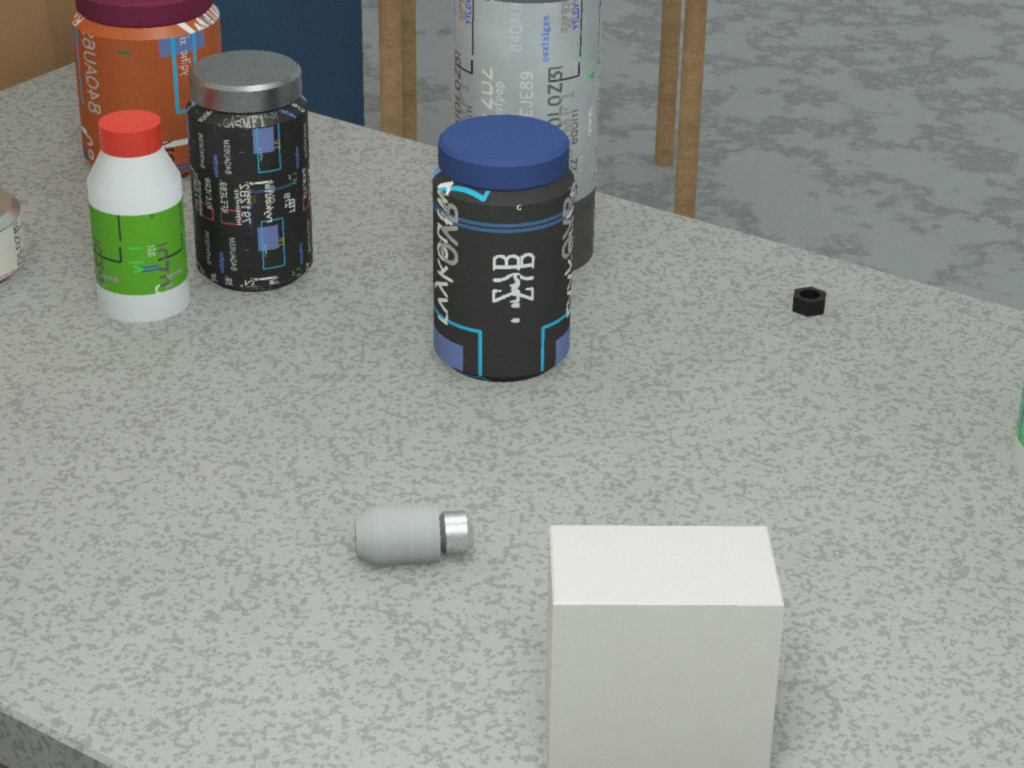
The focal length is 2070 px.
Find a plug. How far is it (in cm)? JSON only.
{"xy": [411, 534], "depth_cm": 83.7}
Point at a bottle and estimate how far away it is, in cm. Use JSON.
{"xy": [137, 221], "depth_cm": 101.2}
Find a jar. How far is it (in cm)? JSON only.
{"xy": [502, 247], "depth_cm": 94.8}
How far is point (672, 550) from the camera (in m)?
0.722
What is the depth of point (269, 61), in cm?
104.5
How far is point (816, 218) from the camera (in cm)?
291.2
